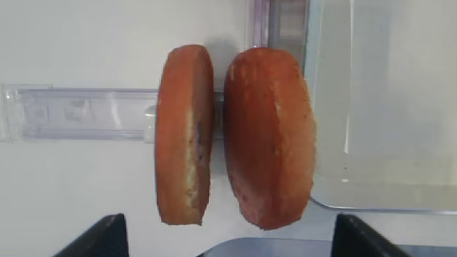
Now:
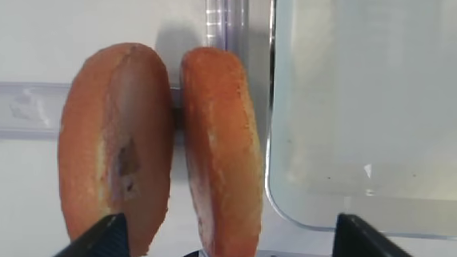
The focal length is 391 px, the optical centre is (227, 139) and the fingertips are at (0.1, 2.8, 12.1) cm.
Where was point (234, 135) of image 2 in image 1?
[295, 106]
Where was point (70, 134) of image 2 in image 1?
[167, 105]
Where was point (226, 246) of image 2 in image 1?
[284, 200]
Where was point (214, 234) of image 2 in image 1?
[272, 192]
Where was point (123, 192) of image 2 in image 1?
[199, 158]
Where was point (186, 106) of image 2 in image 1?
[236, 97]
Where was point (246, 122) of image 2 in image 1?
[304, 96]
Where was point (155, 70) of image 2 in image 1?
[209, 71]
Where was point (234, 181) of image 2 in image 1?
[296, 142]
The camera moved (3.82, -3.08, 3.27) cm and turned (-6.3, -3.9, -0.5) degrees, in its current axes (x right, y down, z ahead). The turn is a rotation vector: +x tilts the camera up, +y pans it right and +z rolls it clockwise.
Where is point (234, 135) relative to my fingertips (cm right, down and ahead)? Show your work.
In image 1: (295, 106)
Lens distortion: small
Without the rotation = (295, 106) rotated by (6.3, 3.9, 0.5) degrees = (325, 62)
Shift in x = 325 - 234 = 91 px
Pixels from centre = 325 - 227 = 98 px
Depth = (focal length * move right - pixels from centre * move ahead) / shift = (391 * 3.82 - 98 * 3.27) / 91 = (1493.62 - 320.46) / 91 = 1173.16 / 91 = 12.9 cm
Right of the camera = (x - centre x) * depth / focal length = (234 - 227) * 12.9 / 391 = 0.2 cm
Down from the camera = (y - centre y) * depth / focal length = (135 - 139) * 12.9 / 391 = -0.1 cm
Offset = (right, down, depth) - fingertips = (0.2, -0.1, 12.9) - (0.1, 2.8, 12.1) = (0.1, -2.9, 0.8) cm
Is that point where the fingertips would close? no
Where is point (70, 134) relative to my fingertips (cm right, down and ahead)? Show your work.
In image 1: (167, 105)
Lens distortion: small
Without the rotation = (167, 105) rotated by (6.3, 3.9, 0.5) degrees = (194, 61)
Shift in x = 194 - 70 = 124 px
Pixels from centre = 194 - 227 = -33 px
Depth = (focal length * move right - pixels from centre * move ahead) / shift = (391 * 3.82 - (-33) * 3.27) / 124 = (1493.62 - (-107.91)) / 124 = 1601.53 / 124 = 12.9 cm
Right of the camera = (x - centre x) * depth / focal length = (70 - 227) * 12.9 / 391 = -5.2 cm
Down from the camera = (y - centre y) * depth / focal length = (134 - 139) * 12.9 / 391 = -0.2 cm
Offset = (right, down, depth) - fingertips = (-5.2, -0.2, 12.9) - (0.1, 2.8, 12.1) = (-5.3, -3.0, 0.8) cm
Is that point where the fingertips would close? no
